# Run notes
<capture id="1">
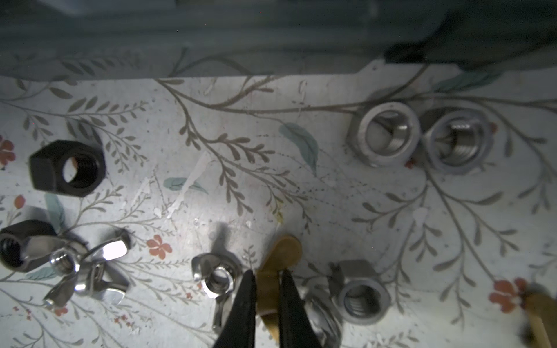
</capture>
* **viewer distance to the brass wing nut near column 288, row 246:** 98 mm
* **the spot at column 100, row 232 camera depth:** 114 mm
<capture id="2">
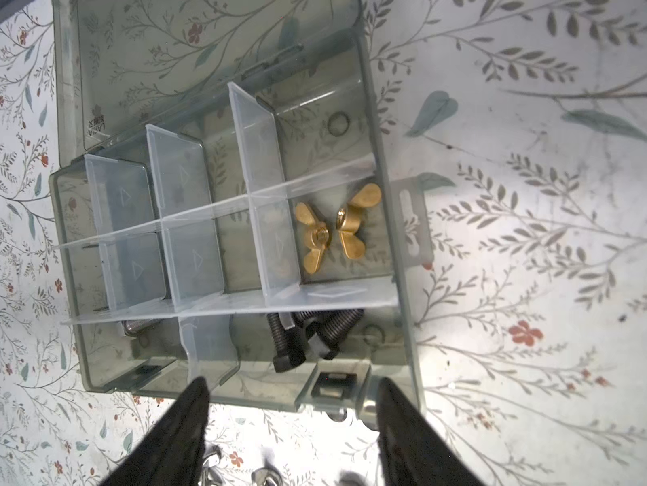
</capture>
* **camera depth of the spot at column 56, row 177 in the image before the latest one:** 86 mm
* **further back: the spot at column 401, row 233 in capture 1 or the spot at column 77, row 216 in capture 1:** the spot at column 77, row 216 in capture 1
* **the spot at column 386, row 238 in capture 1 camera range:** 95 mm
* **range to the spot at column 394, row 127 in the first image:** 84 mm
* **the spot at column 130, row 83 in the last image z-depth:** 249 mm
